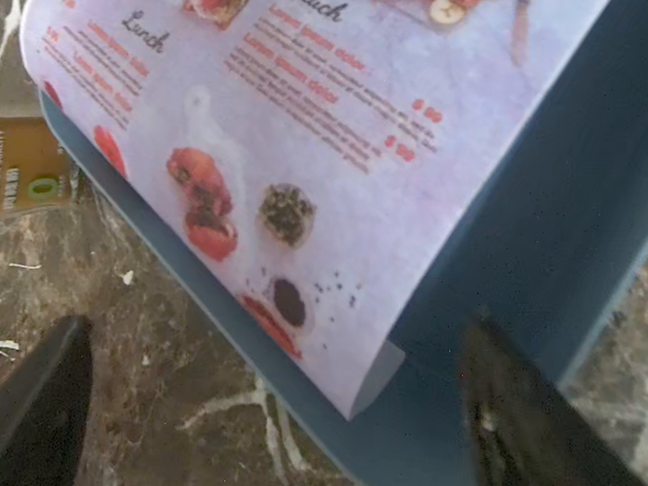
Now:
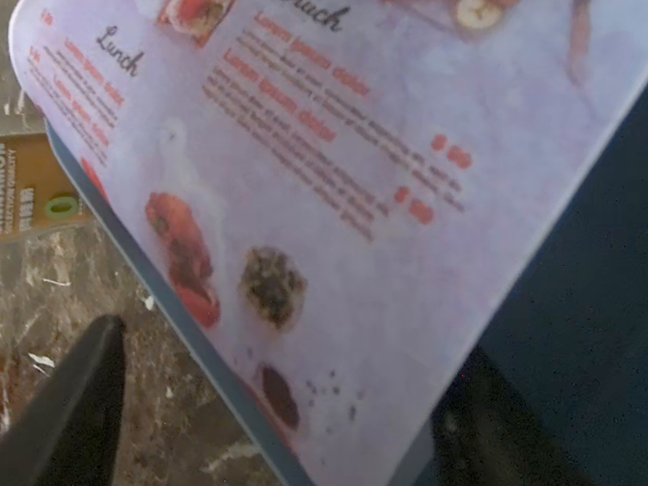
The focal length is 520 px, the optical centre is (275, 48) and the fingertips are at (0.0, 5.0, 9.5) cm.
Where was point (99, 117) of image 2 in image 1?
[122, 87]
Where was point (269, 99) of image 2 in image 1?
[283, 71]
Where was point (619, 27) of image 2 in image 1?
[547, 25]
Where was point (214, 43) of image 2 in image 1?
[234, 28]
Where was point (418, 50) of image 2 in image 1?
[401, 37]
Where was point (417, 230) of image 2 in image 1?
[402, 166]
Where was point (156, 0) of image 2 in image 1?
out of view
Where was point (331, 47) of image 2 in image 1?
[333, 33]
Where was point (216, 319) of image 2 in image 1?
[232, 249]
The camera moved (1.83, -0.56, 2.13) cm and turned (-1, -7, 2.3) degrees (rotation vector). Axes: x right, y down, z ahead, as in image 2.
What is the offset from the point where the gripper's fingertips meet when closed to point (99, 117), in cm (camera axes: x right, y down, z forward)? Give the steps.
Same point in image 1: (122, 87)
Lens distortion: small
With the camera's turn undone = (122, 87) rotated by (1, 7, -2.3) degrees = (191, 82)
Parallax in x = 191 - 99 = 92 px
Pixels from centre = 191 - 275 = -84 px
Depth = (focal length × move right - pixels from centre × move ahead) / parallax = (520 × 1.83 - (-84) × 2.13) / 92 = (951.6 - (-178.92)) / 92 = 1130.52 / 92 = 12.3 cm
Right of the camera = (x - centre x) × depth / focal length = (99 - 275) × 12.3 / 520 = -4.2 cm
Down from the camera = (y - centre y) × depth / focal length = (117 - 48) × 12.3 / 520 = 1.6 cm
From the fingertips = (right, down, depth) - fingertips = (-4.2, 1.6, 12.3) - (0.0, 5.0, 9.5) = (-4.2, -3.4, 2.8) cm
Would closing now pinch that exact spot? no
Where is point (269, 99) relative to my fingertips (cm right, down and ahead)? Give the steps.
Same point in image 1: (283, 71)
Lens distortion: small
With the camera's turn undone = (283, 71) rotated by (1, 7, -2.3) degrees = (348, 60)
Parallax in x = 348 - 269 = 79 px
Pixels from centre = 348 - 275 = 73 px
Depth = (focal length × move right - pixels from centre × move ahead) / parallax = (520 × 1.83 - 73 × 2.13) / 79 = (951.6 - 155.49) / 79 = 796.11 / 79 = 10.1 cm
Right of the camera = (x - centre x) × depth / focal length = (269 - 275) × 10.1 / 520 = -0.1 cm
Down from the camera = (y - centre y) × depth / focal length = (99 - 48) × 10.1 / 520 = 1.0 cm
From the fingertips = (right, down, depth) - fingertips = (-0.1, 1.0, 10.1) - (0.0, 5.0, 9.5) = (-0.1, -4.0, 0.6) cm
Would closing now pinch that exact spot? no
